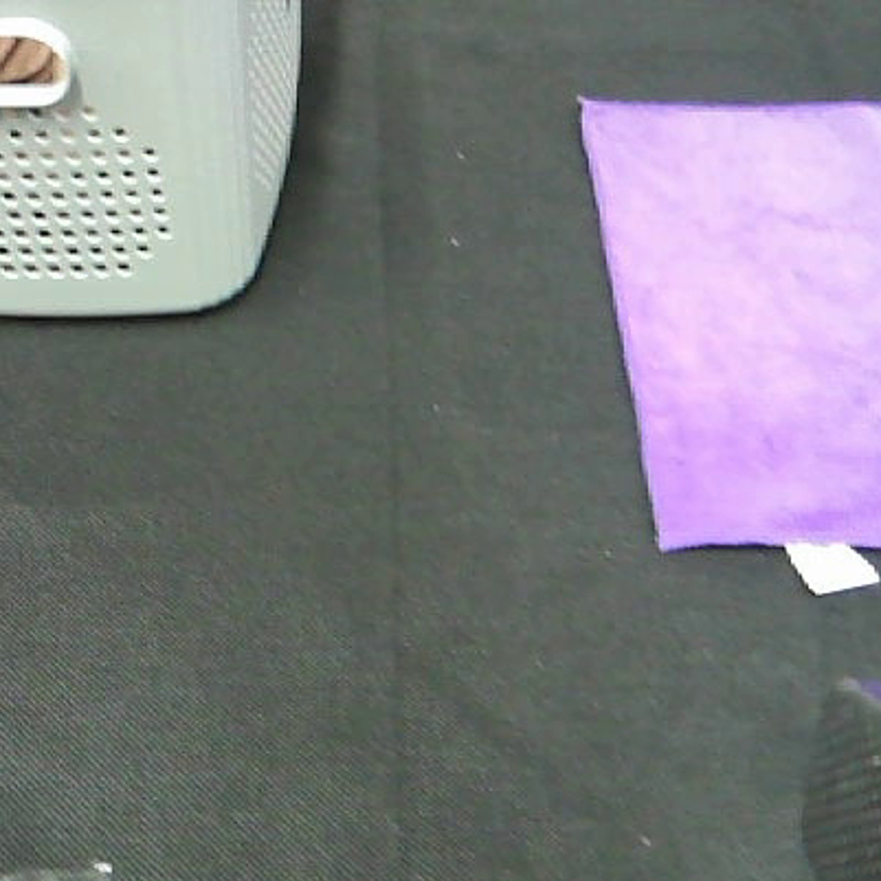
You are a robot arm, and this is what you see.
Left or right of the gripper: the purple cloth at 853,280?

right

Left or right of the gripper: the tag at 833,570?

right

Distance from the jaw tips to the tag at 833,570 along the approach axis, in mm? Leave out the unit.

214

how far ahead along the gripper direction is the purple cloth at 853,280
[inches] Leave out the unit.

13.0

